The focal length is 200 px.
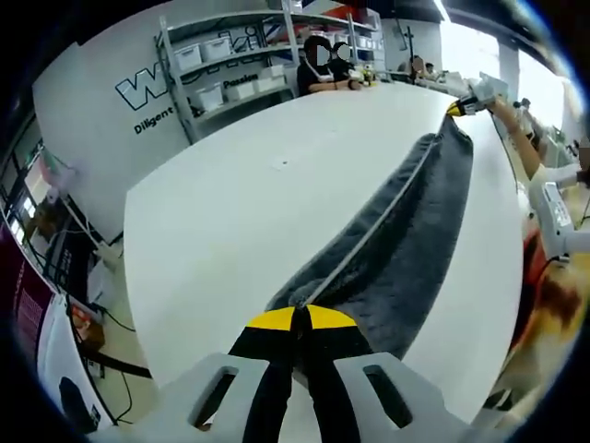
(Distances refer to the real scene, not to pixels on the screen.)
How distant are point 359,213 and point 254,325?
0.864 feet

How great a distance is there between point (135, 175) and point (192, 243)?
2291 mm

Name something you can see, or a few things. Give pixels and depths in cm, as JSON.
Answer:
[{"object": "white table", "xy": [241, 212], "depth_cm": 37.1}, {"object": "towel", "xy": [406, 240], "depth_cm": 23.9}]

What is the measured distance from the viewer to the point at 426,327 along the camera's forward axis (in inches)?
6.89

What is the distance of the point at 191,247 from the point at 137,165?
90.29 inches

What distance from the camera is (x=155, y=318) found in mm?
233

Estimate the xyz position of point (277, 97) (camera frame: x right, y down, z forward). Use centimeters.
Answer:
(-31.3, -181.5, 244.5)

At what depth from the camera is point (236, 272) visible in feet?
0.92

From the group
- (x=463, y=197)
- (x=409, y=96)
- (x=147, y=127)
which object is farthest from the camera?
(x=147, y=127)

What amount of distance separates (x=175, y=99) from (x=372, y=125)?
2335 millimetres

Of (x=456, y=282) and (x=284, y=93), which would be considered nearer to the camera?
(x=456, y=282)

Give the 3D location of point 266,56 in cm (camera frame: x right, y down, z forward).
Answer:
(-47.3, -246.9, 213.8)

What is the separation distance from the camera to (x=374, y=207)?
313 millimetres

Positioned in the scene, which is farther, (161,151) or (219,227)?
(161,151)

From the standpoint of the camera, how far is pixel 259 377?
0.05m

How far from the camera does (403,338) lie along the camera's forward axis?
0.553 feet

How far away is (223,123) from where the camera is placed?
218.7 centimetres

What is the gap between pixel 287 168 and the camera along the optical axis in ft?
1.49
